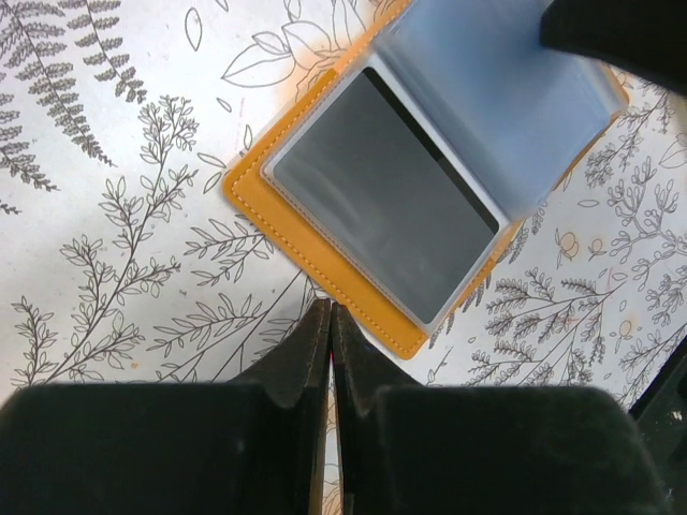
range to point column 325, row 107 - 0.144 metres
far object point column 376, row 121 vs point column 649, row 274 - point column 649, row 274
point column 540, row 32/point column 56, row 97 farther from lens - point column 540, row 32
depth at point column 435, row 180 - 0.162 metres
estimated depth of point column 505, row 192 - 0.173 metres
